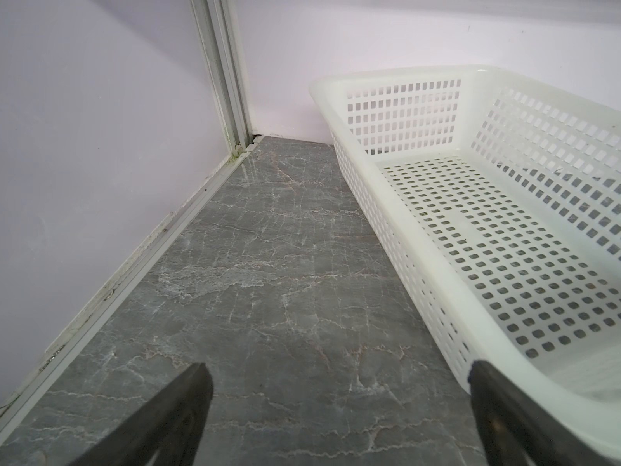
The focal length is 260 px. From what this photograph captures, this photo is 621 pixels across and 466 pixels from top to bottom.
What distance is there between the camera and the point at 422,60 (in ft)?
1.12

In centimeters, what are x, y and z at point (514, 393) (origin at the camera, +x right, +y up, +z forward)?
(6.0, -4.4, 7.2)

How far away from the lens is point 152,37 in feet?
1.01

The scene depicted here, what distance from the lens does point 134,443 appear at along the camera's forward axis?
0.07 m

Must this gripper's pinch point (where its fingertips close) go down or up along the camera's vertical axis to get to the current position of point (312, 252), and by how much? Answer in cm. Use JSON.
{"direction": "up", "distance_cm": 3.1}

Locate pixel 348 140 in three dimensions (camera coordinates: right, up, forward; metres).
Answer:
(0.030, 0.066, 0.197)

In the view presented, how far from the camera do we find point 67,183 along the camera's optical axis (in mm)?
258

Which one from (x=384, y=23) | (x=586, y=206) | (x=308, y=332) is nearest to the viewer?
(x=308, y=332)

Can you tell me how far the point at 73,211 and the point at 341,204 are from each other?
0.855ft

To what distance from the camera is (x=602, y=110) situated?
221mm

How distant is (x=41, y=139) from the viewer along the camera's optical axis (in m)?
0.24

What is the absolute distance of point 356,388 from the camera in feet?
0.58

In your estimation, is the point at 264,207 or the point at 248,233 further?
the point at 264,207

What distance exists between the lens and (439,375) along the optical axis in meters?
0.18

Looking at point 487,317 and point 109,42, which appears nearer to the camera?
point 487,317

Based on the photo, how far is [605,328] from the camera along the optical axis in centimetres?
18.3

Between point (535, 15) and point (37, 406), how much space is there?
574 millimetres

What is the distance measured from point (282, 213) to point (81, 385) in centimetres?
20.5

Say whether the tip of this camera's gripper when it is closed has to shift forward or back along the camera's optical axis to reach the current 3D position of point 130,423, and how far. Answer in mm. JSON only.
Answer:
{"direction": "back", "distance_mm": 23}

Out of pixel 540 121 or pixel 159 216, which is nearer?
pixel 540 121

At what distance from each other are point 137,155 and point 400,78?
0.32 metres

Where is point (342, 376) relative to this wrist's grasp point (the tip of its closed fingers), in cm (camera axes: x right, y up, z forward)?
(1.5, -4.5, 9.0)

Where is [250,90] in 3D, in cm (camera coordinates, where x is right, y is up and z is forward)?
(-9.6, 21.8, 43.7)

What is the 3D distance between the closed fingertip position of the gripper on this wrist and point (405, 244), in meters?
0.07

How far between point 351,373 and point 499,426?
11.9 cm

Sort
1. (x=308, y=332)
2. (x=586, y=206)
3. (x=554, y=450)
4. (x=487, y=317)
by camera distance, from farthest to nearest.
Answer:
(x=586, y=206), (x=308, y=332), (x=487, y=317), (x=554, y=450)

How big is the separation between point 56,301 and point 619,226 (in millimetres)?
517
